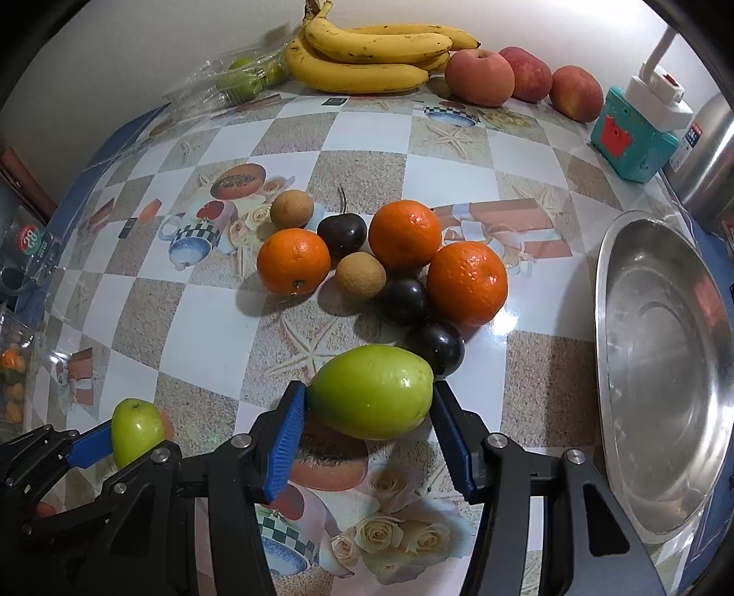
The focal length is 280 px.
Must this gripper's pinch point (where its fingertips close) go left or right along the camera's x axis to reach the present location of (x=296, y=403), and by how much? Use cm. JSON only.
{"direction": "left", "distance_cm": 2.8}

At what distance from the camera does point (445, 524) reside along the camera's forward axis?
0.342ft

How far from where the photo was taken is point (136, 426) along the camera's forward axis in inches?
4.01

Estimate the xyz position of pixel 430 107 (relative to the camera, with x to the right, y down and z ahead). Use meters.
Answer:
(0.061, -0.196, 0.208)

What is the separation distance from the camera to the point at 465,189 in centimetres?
16.9

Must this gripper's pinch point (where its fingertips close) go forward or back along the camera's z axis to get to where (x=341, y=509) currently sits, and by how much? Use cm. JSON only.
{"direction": "back", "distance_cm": 1.8}

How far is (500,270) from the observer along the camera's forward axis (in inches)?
4.59

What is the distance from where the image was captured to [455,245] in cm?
12.2

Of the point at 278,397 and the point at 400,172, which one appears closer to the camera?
the point at 278,397

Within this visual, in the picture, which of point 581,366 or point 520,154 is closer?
point 581,366

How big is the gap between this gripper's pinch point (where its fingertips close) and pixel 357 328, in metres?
0.03

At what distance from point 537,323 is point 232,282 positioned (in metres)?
0.18

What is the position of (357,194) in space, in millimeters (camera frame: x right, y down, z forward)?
(-5, -81, 175)

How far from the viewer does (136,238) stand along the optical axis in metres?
0.19

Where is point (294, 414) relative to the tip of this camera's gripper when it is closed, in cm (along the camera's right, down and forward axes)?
(-2.8, 0.0, -3.1)

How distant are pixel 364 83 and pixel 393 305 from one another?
0.800 ft

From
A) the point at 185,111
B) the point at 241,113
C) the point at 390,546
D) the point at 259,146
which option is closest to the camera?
the point at 390,546

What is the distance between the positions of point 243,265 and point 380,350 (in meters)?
0.11

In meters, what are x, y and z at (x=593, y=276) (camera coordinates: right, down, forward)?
(0.152, -0.026, 0.141)

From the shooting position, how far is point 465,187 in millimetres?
169

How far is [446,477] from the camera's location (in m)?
0.11

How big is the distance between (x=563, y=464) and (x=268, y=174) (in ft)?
0.80

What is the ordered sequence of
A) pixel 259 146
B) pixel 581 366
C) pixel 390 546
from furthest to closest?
pixel 259 146, pixel 581 366, pixel 390 546

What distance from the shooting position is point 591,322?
132mm

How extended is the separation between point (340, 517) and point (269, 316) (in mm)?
113

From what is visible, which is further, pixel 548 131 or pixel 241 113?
pixel 241 113

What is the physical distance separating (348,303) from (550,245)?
0.14 meters
